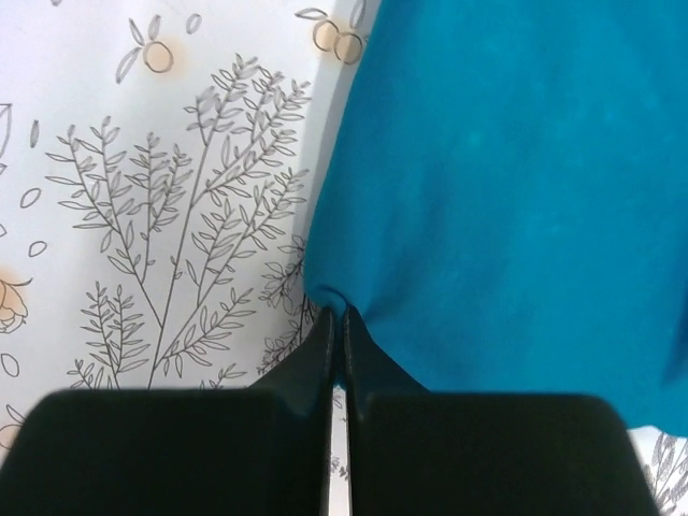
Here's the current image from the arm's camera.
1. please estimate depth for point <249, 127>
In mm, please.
about 135 mm
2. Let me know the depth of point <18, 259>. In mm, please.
about 129 mm
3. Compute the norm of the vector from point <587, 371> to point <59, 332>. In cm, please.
about 20 cm
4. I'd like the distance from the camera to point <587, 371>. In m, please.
about 0.17 m
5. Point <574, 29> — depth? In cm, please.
about 14 cm
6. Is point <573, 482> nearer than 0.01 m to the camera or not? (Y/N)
N
